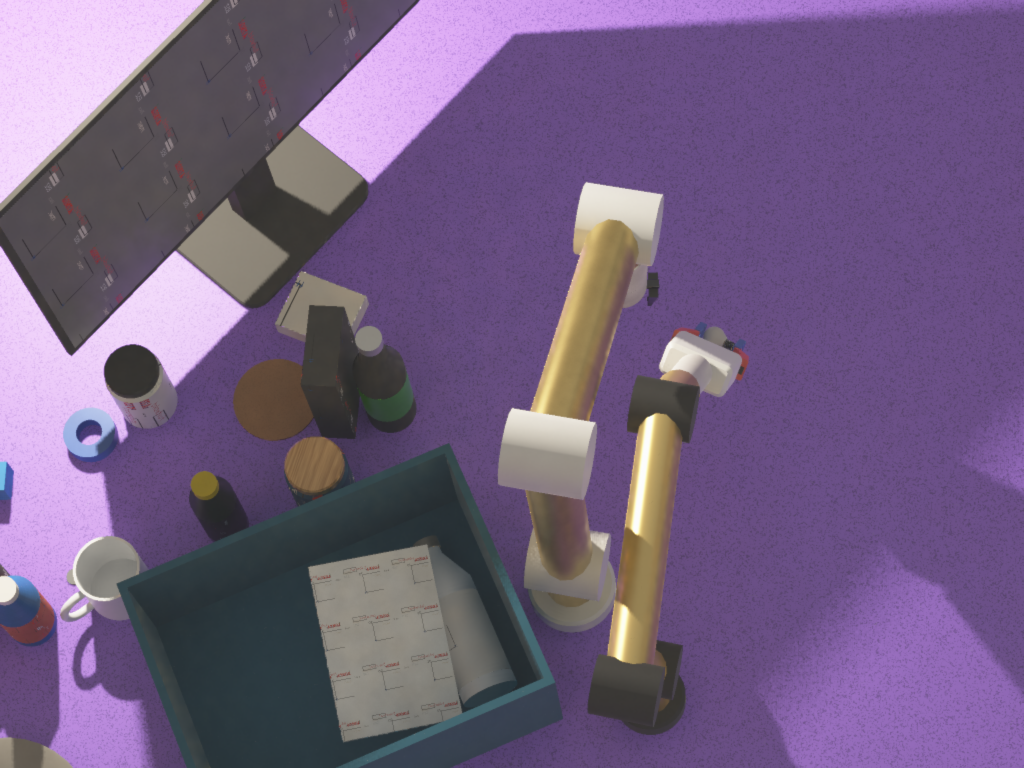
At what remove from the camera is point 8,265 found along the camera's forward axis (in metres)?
3.27

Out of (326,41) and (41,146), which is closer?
(326,41)

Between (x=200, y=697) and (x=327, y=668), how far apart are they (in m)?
0.15

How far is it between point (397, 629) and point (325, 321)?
35.8 cm

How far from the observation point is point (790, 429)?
3.13m

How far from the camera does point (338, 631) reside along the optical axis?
9.802ft

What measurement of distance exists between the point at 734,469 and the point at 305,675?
554 mm

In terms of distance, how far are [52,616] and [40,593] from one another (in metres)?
0.05

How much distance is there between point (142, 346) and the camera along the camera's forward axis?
309.9 cm

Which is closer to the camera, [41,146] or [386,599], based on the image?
[386,599]

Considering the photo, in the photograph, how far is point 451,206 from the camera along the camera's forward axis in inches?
128.37

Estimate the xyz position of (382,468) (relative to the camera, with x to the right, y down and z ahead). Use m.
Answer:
(-0.153, 0.100, 3.148)

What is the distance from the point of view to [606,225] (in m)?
2.80

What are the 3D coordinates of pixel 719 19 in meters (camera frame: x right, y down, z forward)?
(0.259, -0.455, 3.325)

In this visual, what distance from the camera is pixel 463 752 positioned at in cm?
297.8

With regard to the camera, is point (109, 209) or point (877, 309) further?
point (877, 309)

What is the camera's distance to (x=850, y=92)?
10.752ft
